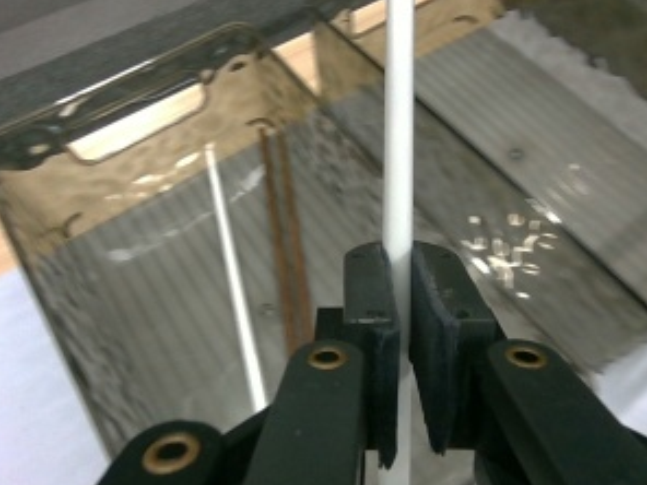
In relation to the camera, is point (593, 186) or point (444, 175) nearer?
point (444, 175)

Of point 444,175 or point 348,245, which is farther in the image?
point 348,245

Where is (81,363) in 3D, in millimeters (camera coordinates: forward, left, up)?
(192, 94, -48)

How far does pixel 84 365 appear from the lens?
19.2 cm

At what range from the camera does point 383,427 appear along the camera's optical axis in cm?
7.9

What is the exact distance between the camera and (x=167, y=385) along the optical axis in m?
0.250

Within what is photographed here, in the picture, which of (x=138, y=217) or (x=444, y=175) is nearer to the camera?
(x=444, y=175)

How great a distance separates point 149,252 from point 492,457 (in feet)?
0.841

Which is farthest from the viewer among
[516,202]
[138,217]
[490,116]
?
[490,116]

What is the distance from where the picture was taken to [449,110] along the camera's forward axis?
32.9 cm

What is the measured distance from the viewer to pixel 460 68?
350mm

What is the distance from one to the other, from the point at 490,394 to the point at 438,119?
0.187 metres

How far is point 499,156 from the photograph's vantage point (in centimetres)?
30.8

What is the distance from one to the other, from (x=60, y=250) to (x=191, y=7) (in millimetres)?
1407

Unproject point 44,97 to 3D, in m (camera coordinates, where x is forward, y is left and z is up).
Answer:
(1.317, 0.737, 0.386)

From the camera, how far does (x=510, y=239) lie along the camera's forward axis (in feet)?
0.760

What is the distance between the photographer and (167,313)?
270 millimetres

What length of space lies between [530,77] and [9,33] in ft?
5.290

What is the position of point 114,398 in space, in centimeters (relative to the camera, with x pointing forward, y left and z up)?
(20.2, 8.6, -6.5)

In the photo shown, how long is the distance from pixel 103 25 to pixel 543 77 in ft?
4.817

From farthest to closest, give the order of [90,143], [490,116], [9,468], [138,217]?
[490,116] → [138,217] → [90,143] → [9,468]

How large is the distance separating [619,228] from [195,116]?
0.271 metres

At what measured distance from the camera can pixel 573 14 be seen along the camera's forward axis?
1.020 feet
